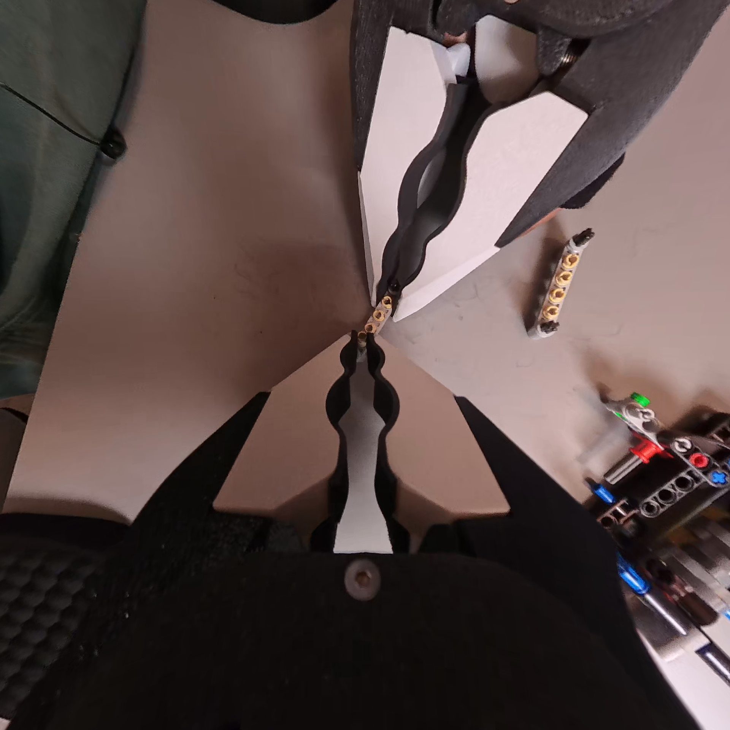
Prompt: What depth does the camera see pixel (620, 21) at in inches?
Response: ~2.7 inches

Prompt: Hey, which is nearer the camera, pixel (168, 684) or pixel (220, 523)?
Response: Pixel (168, 684)

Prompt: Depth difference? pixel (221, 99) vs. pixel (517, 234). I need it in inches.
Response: ~3.5 inches

